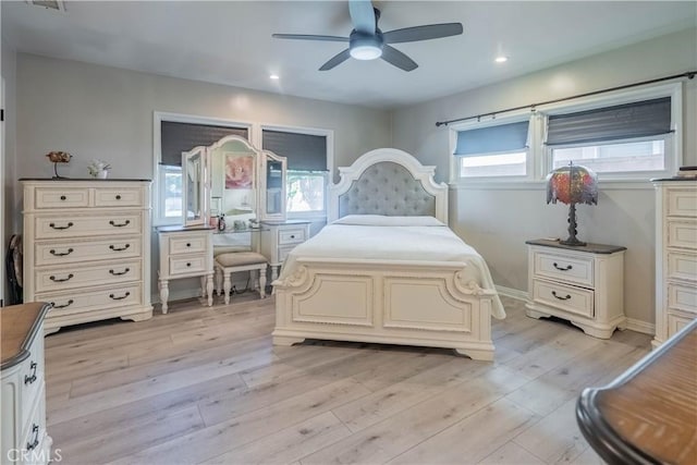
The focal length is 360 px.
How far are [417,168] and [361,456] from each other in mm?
3738

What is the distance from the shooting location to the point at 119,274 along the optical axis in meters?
3.42

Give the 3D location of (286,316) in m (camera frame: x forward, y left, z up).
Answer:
(2.94, 0.50, -0.68)

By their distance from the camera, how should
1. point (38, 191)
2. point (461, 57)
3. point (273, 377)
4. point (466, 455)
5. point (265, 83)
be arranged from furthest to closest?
1. point (265, 83)
2. point (461, 57)
3. point (38, 191)
4. point (273, 377)
5. point (466, 455)

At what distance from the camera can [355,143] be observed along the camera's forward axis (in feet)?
18.0

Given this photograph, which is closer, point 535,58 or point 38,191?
point 38,191

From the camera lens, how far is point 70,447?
5.67ft

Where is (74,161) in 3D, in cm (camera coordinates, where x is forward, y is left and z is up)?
(363, 274, 71)

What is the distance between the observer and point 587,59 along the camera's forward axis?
3479 mm

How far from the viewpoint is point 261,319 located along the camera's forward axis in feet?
11.7

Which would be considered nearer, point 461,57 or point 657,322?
point 657,322

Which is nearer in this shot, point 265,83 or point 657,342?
point 657,342

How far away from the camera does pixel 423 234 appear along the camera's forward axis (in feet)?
11.9

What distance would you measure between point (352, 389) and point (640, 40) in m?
3.71

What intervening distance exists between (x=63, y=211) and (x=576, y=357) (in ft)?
14.1

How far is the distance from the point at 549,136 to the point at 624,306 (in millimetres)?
1830

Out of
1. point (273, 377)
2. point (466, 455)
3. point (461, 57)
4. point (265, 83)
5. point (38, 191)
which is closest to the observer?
point (466, 455)

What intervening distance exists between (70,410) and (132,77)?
10.8 ft

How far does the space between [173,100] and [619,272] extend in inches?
190

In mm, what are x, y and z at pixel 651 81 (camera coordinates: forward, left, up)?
(3084, -2572, 1283)

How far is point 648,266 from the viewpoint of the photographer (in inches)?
125

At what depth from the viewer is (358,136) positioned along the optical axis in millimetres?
5520

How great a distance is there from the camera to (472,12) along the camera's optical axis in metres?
2.70
